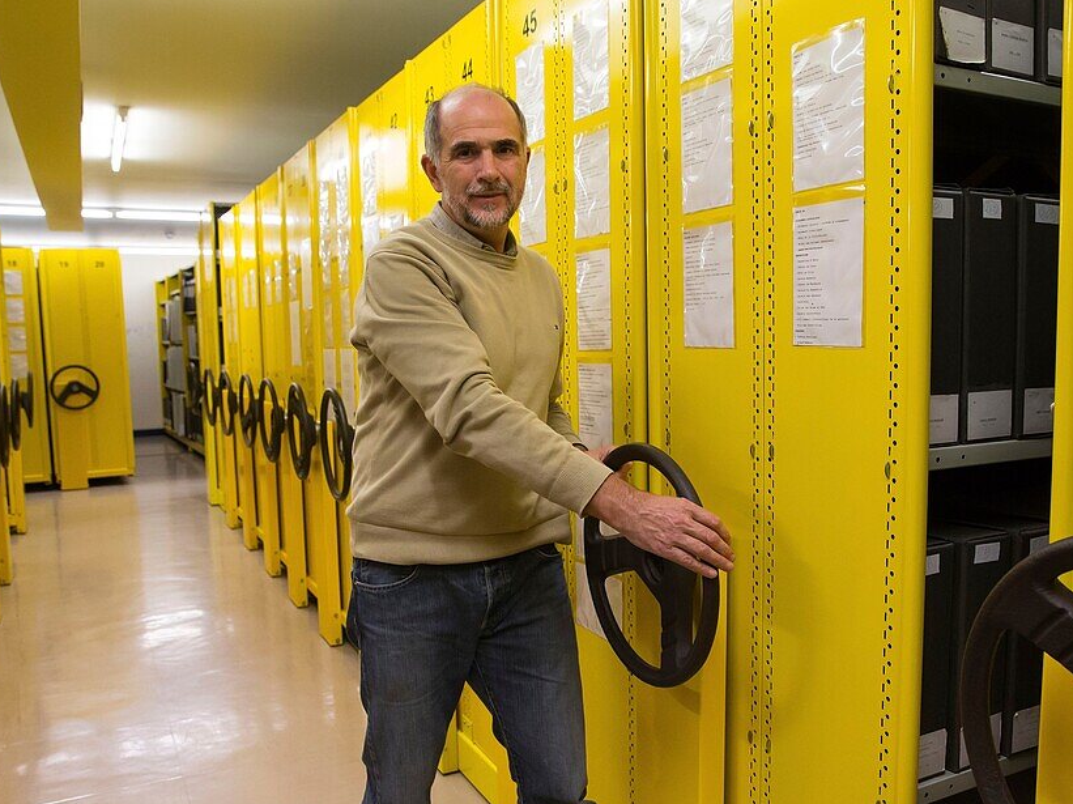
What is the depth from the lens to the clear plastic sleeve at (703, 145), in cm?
169.3
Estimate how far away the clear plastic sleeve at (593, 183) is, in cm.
206.6
